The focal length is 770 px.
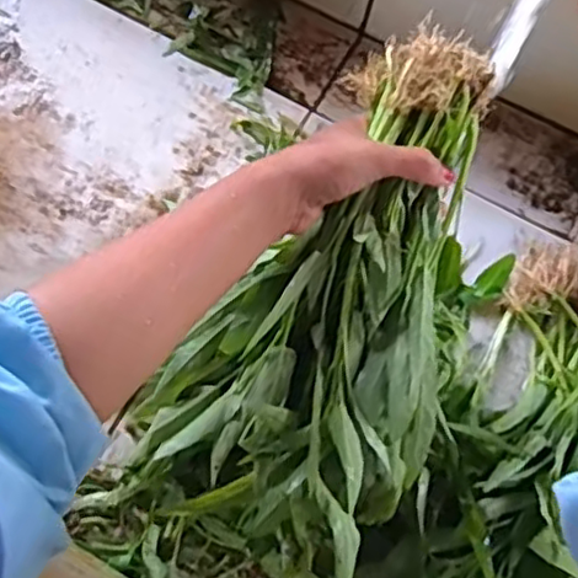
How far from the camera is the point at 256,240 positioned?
1.439 ft

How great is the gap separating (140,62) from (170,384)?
30.6 centimetres

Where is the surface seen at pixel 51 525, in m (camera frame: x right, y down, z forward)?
(-0.100, 0.098, 0.320)

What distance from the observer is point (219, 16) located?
0.685 meters

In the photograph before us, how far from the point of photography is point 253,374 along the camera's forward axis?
482mm

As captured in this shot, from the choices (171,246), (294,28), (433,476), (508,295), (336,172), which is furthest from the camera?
(294,28)

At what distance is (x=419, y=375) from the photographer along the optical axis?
1.507 feet

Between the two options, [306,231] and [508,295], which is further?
[508,295]

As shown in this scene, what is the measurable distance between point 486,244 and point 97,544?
1.240 feet

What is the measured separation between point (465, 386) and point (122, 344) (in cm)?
31.2

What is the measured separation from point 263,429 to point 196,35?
0.384m

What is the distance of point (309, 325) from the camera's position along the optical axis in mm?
475

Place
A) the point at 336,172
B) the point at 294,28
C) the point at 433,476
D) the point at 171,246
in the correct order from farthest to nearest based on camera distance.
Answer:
the point at 294,28, the point at 433,476, the point at 336,172, the point at 171,246

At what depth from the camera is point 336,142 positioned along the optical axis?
44.7 centimetres

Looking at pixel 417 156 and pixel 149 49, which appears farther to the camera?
pixel 149 49

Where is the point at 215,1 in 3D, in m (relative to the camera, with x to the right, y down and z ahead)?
(-0.067, -0.263, 0.690)

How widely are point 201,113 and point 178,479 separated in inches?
11.95

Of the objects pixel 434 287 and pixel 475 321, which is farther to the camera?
pixel 475 321

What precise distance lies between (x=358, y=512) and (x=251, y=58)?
40.0cm

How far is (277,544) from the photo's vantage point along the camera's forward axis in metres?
0.541

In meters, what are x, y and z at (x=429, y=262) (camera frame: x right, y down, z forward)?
(0.085, -0.017, 0.477)

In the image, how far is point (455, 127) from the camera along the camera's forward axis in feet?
1.552

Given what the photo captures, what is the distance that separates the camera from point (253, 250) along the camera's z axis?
440mm
